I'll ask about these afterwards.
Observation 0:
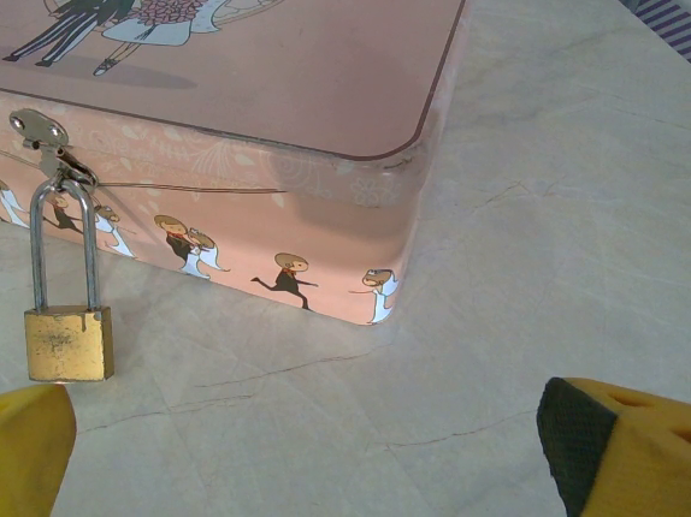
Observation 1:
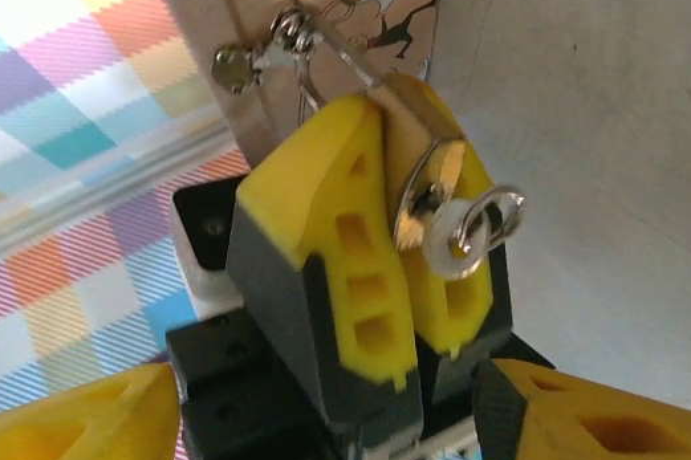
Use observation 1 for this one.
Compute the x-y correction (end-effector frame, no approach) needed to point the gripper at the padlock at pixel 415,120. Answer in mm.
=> 18 mm to the right and 40 mm up, then it's aligned.
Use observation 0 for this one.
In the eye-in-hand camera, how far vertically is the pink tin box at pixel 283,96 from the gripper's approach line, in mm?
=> Approximately 46 mm up.
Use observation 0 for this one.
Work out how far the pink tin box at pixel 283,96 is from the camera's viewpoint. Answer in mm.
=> It's about 142 mm away.
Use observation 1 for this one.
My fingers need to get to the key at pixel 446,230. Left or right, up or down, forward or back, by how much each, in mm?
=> The key at pixel 446,230 is 24 mm to the right, 19 mm up and 25 mm forward.
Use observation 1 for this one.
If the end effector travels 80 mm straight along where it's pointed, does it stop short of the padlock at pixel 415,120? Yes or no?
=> No
